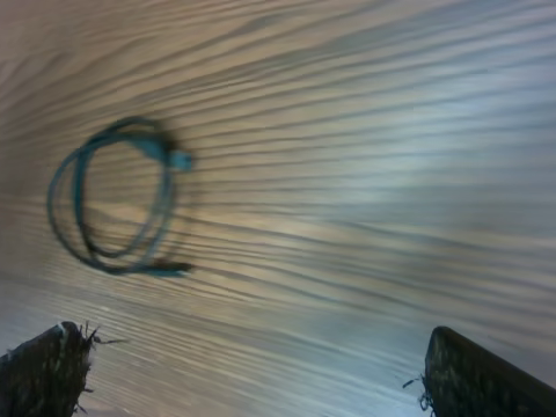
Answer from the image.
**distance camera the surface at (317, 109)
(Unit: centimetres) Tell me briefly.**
The surface at (317, 109) appears at a camera distance of 21.5 cm.

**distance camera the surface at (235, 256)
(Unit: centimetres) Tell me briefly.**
The surface at (235, 256) appears at a camera distance of 24.1 cm.

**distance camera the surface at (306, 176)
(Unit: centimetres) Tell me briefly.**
The surface at (306, 176) appears at a camera distance of 21.9 cm.

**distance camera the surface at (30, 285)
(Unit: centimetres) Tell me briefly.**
The surface at (30, 285) appears at a camera distance of 32.7 cm.

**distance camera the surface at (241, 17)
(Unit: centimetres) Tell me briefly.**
The surface at (241, 17) appears at a camera distance of 23.1 cm.

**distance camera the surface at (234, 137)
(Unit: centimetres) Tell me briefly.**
The surface at (234, 137) appears at a camera distance of 23.7 cm.

